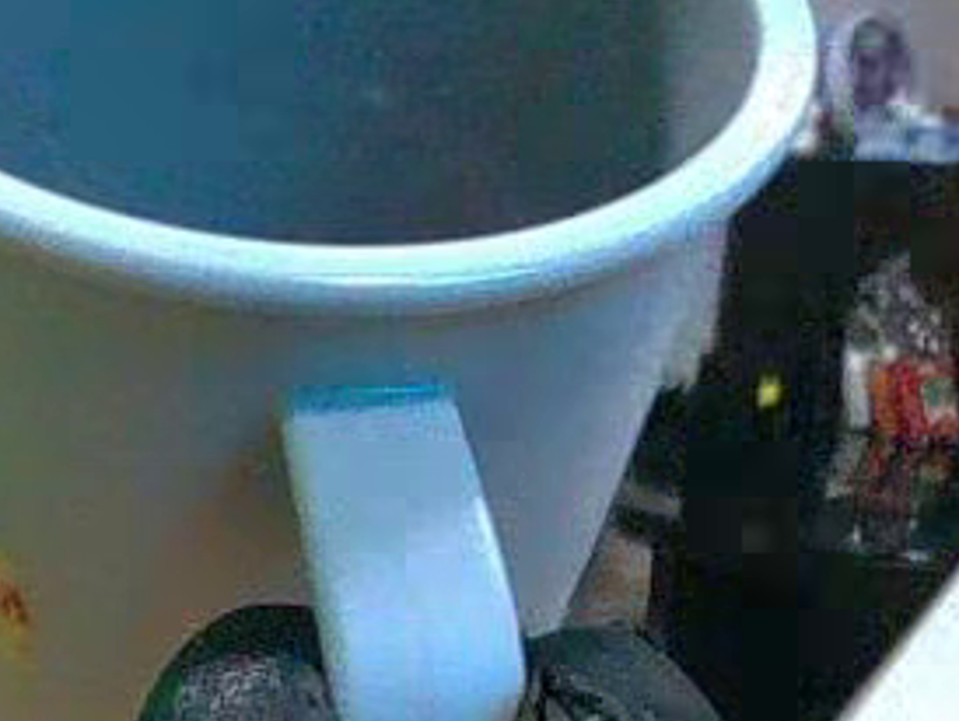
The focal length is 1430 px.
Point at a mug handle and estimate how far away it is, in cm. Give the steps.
Location: (400, 533)
Edges: (338, 703), (522, 676)
Size in pixels = √((522 - 338)² + (703 - 676)²) = 186 px
Actual size ≈ 1.1 cm
Distance from the camera = focal length · actual size / size in pixels = 1430 · 1.1 / 186 = 8.5 cm
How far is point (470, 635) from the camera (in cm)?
8.4
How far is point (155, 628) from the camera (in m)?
0.115
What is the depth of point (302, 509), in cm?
8.8
